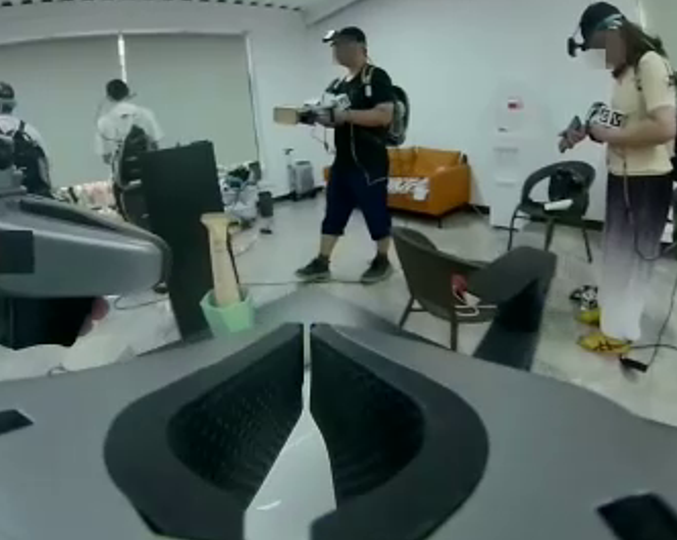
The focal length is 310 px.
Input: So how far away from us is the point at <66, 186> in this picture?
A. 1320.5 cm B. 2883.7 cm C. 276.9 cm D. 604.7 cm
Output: C.
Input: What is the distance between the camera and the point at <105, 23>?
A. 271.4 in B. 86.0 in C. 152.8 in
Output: B.
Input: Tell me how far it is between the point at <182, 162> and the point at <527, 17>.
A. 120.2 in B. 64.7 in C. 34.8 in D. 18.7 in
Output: A.
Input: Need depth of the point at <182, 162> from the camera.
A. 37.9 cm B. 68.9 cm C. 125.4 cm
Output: C.
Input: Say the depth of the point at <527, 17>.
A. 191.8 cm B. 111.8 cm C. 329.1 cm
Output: A.
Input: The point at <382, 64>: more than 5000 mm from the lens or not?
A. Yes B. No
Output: B.
